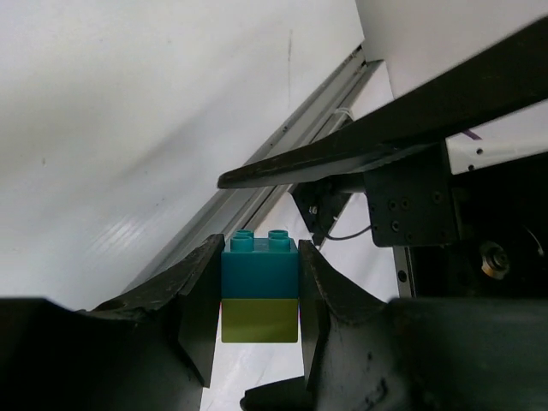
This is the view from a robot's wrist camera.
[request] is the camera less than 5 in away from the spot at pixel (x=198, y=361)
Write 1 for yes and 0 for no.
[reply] 1
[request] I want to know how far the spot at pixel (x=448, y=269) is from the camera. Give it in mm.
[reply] 154 mm.
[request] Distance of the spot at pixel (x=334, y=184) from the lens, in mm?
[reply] 489 mm.
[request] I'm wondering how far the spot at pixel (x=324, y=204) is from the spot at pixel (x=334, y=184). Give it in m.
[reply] 0.032 m.
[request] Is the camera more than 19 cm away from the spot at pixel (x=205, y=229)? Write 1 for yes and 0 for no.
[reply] 1
